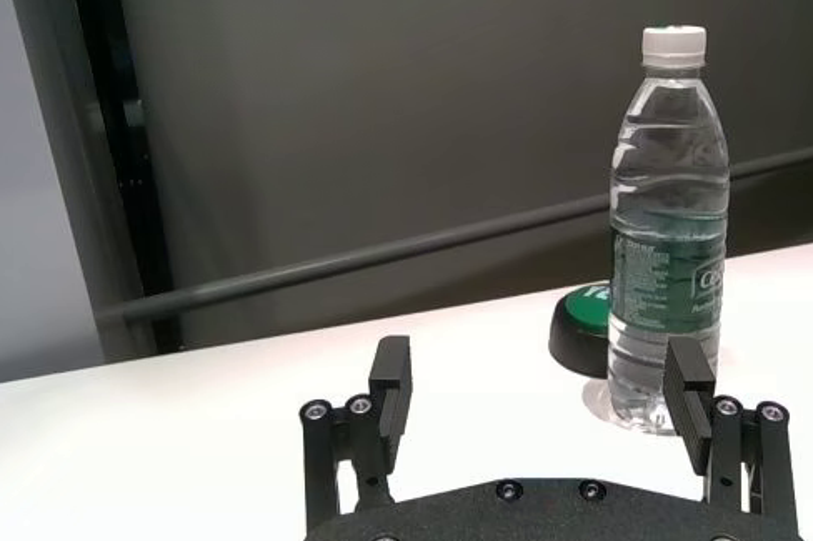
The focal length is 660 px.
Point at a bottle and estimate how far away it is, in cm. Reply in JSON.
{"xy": [670, 158], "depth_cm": 32.6}
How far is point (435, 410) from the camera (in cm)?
40.3
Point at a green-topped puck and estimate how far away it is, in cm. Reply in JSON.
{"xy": [578, 328], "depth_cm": 42.8}
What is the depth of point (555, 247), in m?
1.087
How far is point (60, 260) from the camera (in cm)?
46.3
